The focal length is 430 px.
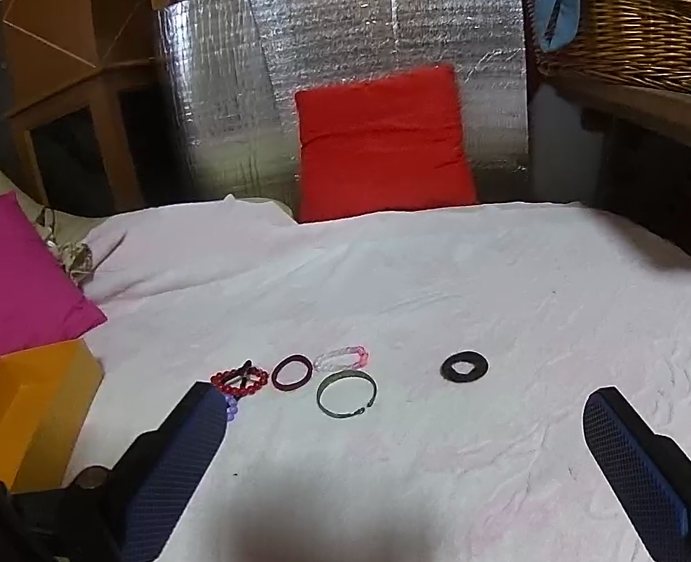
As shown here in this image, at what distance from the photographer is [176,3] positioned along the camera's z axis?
943 millimetres

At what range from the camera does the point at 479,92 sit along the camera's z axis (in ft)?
3.245

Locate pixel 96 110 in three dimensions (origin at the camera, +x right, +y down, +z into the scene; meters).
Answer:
(-0.656, -0.420, 0.909)

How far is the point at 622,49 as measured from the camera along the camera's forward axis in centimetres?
54.8

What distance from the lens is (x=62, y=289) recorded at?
657mm

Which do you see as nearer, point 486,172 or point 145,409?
point 145,409

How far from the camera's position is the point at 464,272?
23.89 inches

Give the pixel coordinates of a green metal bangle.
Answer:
(347,392)

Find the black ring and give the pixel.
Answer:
(465, 367)

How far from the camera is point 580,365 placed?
0.401 metres

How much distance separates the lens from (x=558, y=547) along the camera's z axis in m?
0.245

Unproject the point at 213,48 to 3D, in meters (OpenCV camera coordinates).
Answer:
(-0.375, -0.616, 1.006)

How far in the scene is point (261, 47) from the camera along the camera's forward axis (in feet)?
3.275

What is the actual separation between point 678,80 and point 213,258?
2.964ft

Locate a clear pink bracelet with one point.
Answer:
(339, 357)

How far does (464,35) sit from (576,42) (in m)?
0.377

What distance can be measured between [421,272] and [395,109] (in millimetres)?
521

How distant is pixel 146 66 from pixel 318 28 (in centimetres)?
50.9

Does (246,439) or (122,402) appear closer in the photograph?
(246,439)

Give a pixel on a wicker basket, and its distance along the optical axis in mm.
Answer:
(633,25), 511 mm

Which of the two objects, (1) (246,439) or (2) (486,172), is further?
(2) (486,172)
